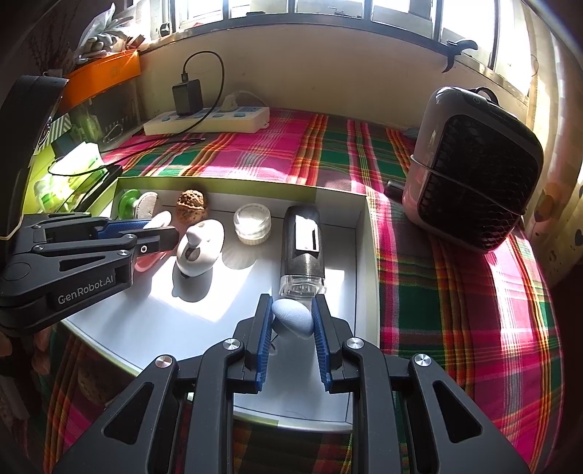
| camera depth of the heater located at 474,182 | 12.0 cm |
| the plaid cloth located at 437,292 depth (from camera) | 14.1 cm |
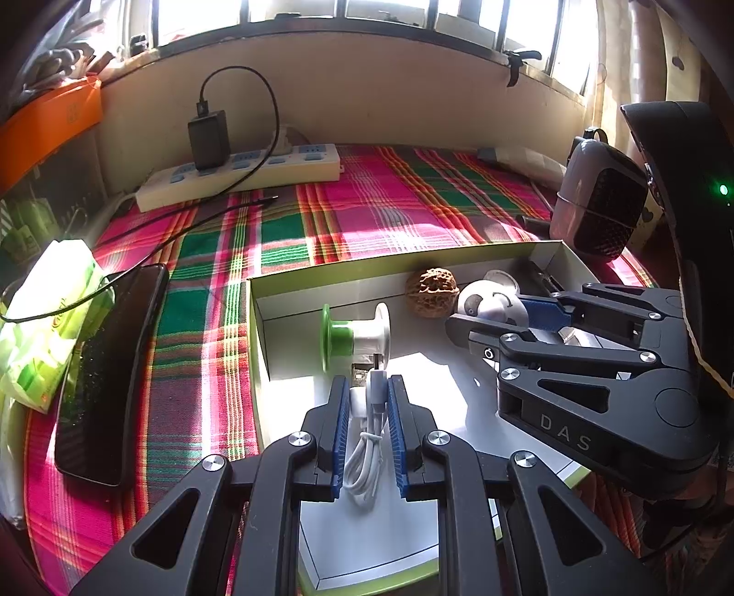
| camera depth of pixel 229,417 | 12.2 cm |
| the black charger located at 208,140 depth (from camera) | 23.4 cm |
